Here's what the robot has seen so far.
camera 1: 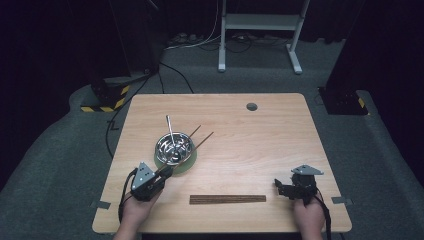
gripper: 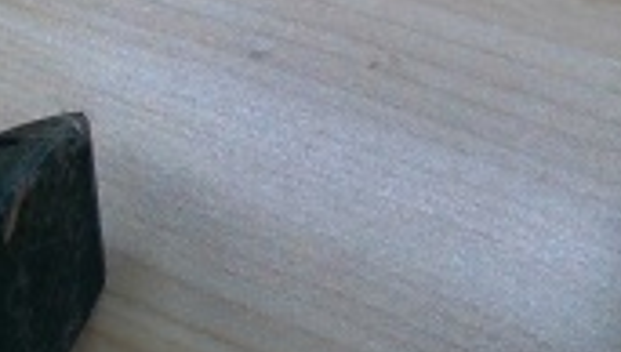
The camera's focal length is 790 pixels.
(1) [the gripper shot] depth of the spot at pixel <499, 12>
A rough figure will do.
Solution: Approximately 118 mm.
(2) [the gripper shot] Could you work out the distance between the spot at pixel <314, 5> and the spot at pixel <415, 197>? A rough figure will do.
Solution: Approximately 35 mm.
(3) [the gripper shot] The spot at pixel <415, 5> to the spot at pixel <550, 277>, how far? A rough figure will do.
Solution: Approximately 46 mm.
